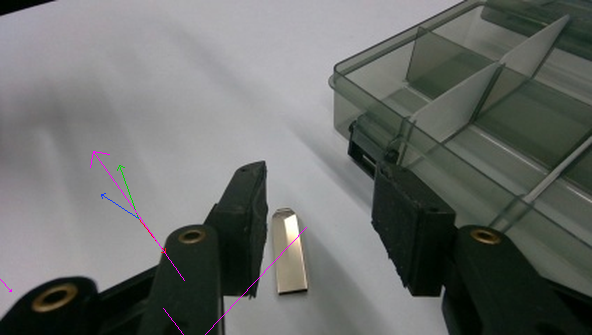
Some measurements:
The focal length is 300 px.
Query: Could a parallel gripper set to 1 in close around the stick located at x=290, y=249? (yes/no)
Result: yes
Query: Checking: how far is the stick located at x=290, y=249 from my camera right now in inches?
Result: 5
